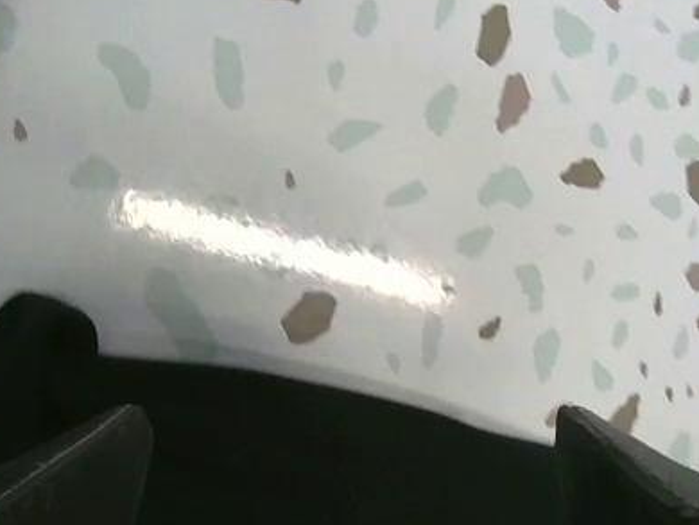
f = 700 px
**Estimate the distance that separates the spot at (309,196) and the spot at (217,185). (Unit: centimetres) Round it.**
Approximately 3 centimetres.

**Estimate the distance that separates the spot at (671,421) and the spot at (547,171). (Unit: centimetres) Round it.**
Approximately 12 centimetres.

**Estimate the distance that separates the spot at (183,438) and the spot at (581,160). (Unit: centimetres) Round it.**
Approximately 17 centimetres.

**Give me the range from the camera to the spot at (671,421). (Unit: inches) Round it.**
Around 11 inches.

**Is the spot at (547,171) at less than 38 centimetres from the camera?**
Yep.

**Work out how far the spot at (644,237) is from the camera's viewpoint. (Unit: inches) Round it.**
About 11 inches.

